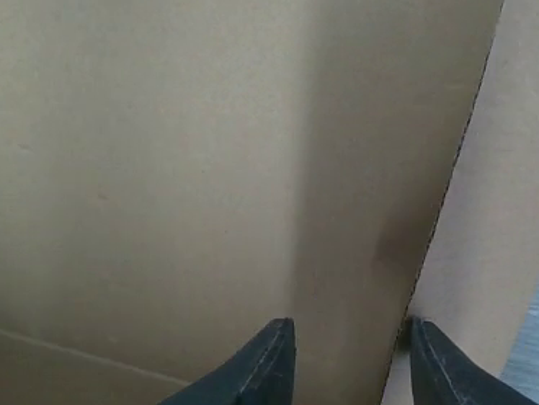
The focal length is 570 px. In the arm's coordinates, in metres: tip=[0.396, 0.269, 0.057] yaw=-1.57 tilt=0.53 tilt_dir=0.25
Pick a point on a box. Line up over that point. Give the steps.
Box: at (185, 120)
Going straight down, the gripper lands at: (367, 268)
Gap right in the image ≈ -0.057 m
Gap up in the image ≈ 0.048 m
Image right, in the arm's axes = (cos(yaw), sin(yaw)) = (cos(-1.57), sin(-1.57)) = (0.001, -1.000)
Image up, in the arm's axes = (-sin(yaw), cos(yaw)) = (1.000, 0.001)
Move = gap right × image right + gap up × image up = -0.057 × (0.001, -1.000) + 0.048 × (1.000, 0.001) = (0.048, 0.057) m
Goal = tip + move = (0.396, 0.269) + (0.048, 0.057) = (0.444, 0.326) m
Length of the move = √(0.048² + 0.057²) = 0.075 m
Lined up to begin with (within 0.02 m)? 0.075 ≥ 0.02, so no
